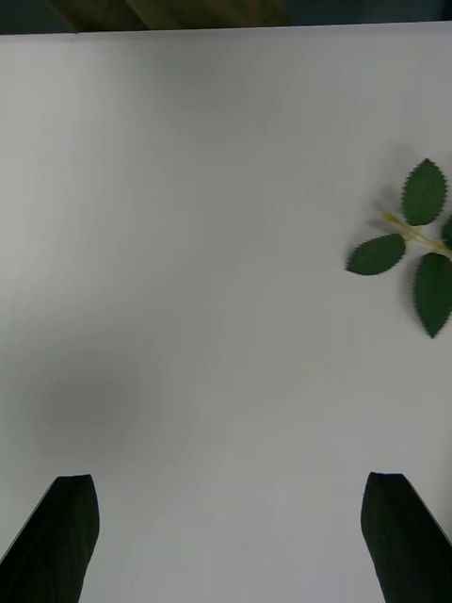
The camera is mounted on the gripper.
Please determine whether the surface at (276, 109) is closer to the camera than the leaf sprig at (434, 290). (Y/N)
N
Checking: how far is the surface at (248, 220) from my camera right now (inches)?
roughly 12.5 inches
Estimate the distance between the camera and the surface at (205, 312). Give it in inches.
roughly 12.9 inches
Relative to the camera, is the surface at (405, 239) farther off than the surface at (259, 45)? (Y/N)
N
